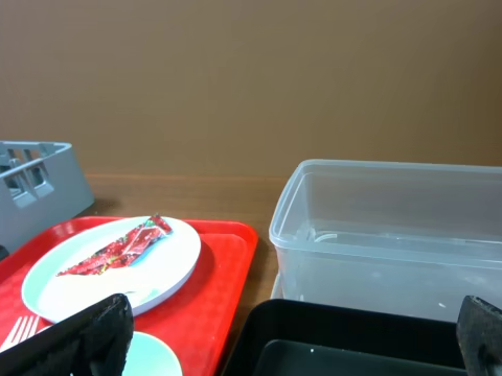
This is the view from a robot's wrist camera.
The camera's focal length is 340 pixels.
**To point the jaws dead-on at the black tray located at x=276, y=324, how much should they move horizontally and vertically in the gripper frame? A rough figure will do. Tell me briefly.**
Shift 17 millimeters left and 163 millimeters down.

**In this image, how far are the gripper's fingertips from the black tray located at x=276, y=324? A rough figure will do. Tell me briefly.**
Close to 221 millimeters.

